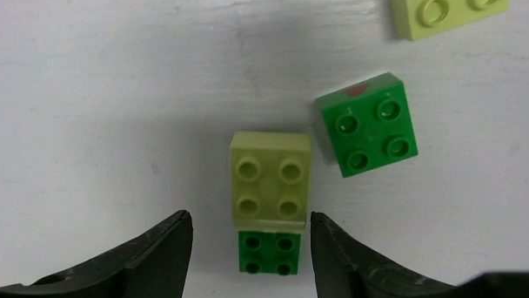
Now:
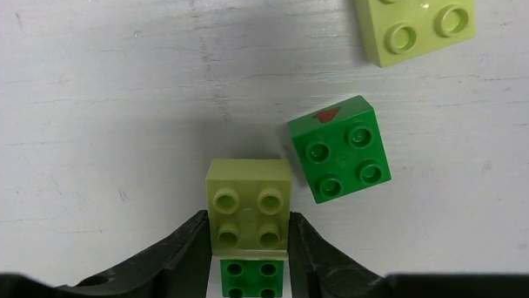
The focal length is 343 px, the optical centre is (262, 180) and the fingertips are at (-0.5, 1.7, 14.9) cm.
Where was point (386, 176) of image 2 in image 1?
[413, 151]
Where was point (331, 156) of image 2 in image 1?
[360, 129]
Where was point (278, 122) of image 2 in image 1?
[308, 97]
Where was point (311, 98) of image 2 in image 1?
[340, 74]
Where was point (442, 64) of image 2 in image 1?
[472, 40]
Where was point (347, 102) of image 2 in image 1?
[376, 78]
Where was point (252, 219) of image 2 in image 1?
[272, 188]
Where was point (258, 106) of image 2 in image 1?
[289, 82]
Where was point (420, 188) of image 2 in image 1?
[447, 168]
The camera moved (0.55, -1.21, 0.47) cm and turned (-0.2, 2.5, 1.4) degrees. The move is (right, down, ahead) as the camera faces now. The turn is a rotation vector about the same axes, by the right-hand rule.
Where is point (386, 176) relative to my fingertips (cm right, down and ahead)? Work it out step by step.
Same point in image 1: (413, 151)
Lens distortion: small
Corrected for the turn = (413, 151) rotated by (0.2, -2.5, -1.4) degrees = (395, 147)
Shift in y = 147 - 176 = -29 px
Pixels from centre = 147 - 180 = -33 px
Depth = (focal length * move down - pixels from centre * move ahead) / shift = (343 * (-1.21) - (-33) * 0.47) / (-29) = (-415.03 - (-15.51)) / (-29) = -399.52 / (-29) = 13.8 cm
Right of the camera = (x - centre x) * depth / focal length = (386 - 262) * 13.8 / 343 = 5.0 cm
Down from the camera = (y - centre y) * depth / focal length = (176 - 180) * 13.8 / 343 = -0.2 cm
Offset = (right, down, depth) - fingertips = (5.0, -0.2, 13.8) - (-0.5, 1.7, 14.9) = (5.5, -1.9, -1.1) cm
Between the fingers? no
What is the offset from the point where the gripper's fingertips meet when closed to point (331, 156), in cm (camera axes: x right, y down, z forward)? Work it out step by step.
Same point in image 1: (360, 129)
Lens distortion: small
Corrected for the turn = (360, 129) rotated by (0.2, -2.5, -1.4) degrees = (343, 126)
Shift in y = 126 - 156 = -30 px
Pixels from centre = 126 - 180 = -54 px
Depth = (focal length * move down - pixels from centre * move ahead) / shift = (343 * (-1.21) - (-54) * 0.47) / (-30) = (-415.03 - (-25.38)) / (-30) = -389.65 / (-30) = 13.0 cm
Right of the camera = (x - centre x) * depth / focal length = (331 - 262) * 13.0 / 343 = 2.6 cm
Down from the camera = (y - centre y) * depth / focal length = (156 - 180) * 13.0 / 343 = -0.9 cm
Offset = (right, down, depth) - fingertips = (2.6, -0.9, 13.0) - (-0.5, 1.7, 14.9) = (3.1, -2.6, -1.9) cm
Between the fingers? no
